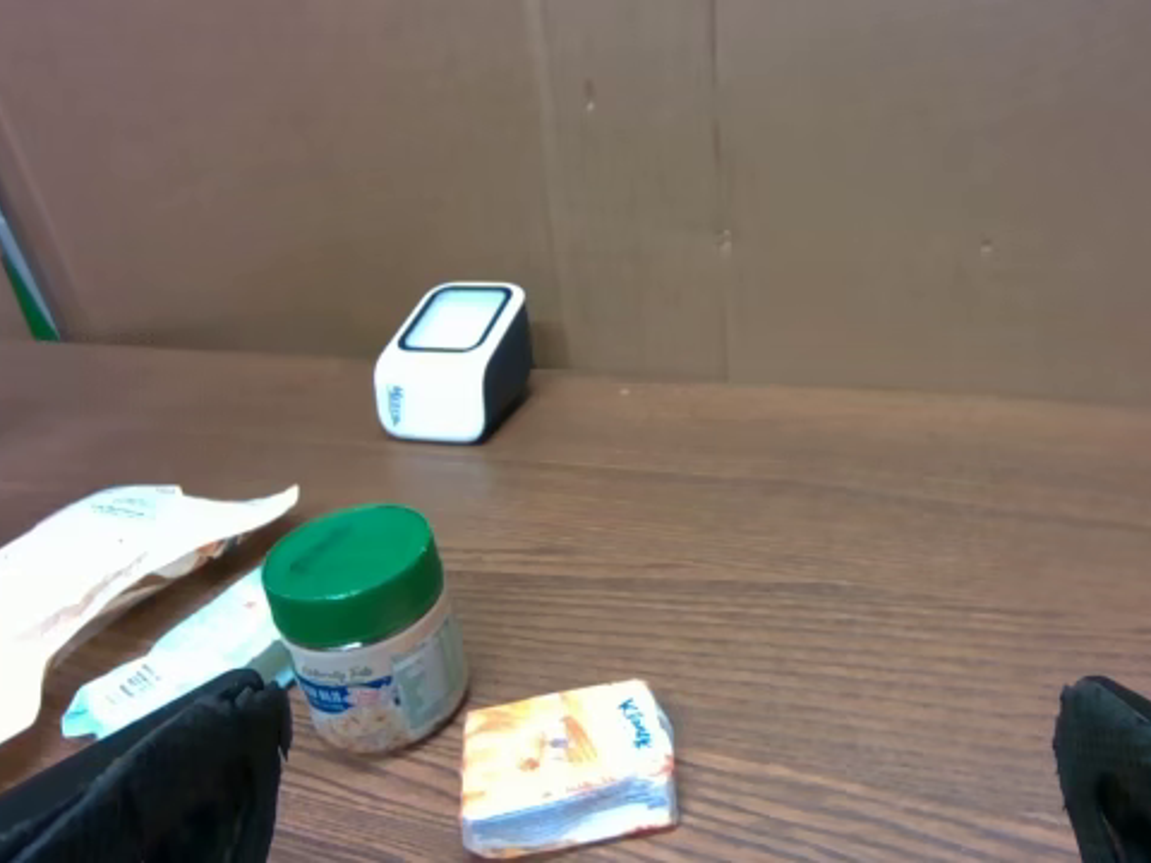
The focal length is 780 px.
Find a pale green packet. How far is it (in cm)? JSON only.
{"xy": [221, 643], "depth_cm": 35.6}
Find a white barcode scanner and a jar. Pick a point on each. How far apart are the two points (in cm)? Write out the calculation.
White barcode scanner: at (456, 360), depth ≈ 55.8 cm
Jar: at (360, 600), depth ≈ 28.8 cm
Offset across the image ≈ 12.1 cm
Depth offset = 55.8 − 28.8 = 27.0 cm
Straight-line distance = √(offset across the image² + depth offset²) = √(12.1² + 27.0²) = 29.6 cm
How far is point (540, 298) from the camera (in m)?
0.681
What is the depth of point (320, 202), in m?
0.711
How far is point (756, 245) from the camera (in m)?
0.601
